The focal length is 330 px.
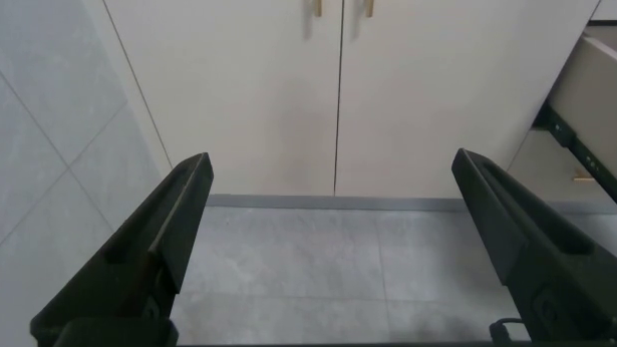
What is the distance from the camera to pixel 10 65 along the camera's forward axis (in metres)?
0.44

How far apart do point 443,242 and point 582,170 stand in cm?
36.8

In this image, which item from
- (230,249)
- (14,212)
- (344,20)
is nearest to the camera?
(14,212)

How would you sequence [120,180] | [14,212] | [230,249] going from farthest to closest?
1. [230,249]
2. [120,180]
3. [14,212]

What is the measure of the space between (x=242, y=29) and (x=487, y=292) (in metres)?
0.82

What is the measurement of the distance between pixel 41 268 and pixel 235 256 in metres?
0.46

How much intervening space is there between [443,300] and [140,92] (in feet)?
2.75

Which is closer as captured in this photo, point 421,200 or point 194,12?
point 194,12

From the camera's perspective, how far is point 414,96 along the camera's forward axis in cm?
66.5

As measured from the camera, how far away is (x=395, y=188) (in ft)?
2.81

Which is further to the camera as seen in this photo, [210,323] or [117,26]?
[210,323]

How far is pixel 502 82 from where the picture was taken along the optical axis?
63.2 centimetres

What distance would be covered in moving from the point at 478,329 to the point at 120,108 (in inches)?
36.33

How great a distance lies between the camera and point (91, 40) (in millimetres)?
584

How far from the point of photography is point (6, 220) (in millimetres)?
439

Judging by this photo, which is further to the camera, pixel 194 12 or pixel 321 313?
pixel 321 313

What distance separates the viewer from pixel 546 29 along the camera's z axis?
560mm

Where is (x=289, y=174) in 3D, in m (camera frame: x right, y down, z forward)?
(-0.048, 0.001, 0.834)

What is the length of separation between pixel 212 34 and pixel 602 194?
1011 millimetres

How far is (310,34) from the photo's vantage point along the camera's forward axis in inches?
23.10

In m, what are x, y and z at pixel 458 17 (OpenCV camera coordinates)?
(0.255, -0.264, 0.553)

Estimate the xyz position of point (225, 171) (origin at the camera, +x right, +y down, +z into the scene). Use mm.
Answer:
(-211, -4, 835)

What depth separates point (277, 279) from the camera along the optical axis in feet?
2.77
